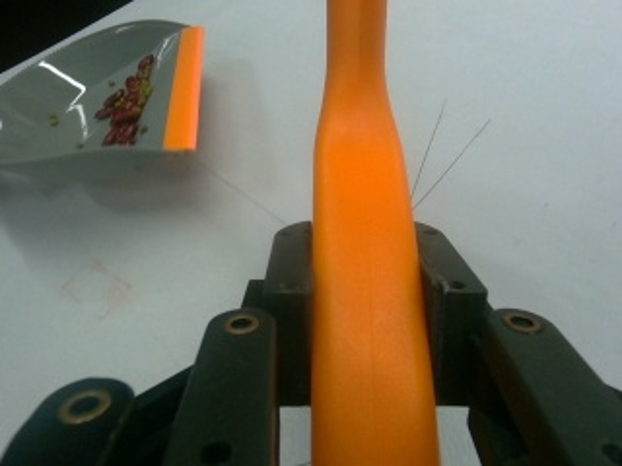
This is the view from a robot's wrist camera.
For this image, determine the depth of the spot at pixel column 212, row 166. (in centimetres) That's 29.1 cm.
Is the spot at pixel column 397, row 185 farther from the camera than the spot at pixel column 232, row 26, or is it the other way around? I think the spot at pixel column 232, row 26.
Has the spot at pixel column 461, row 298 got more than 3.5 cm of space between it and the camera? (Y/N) Y.
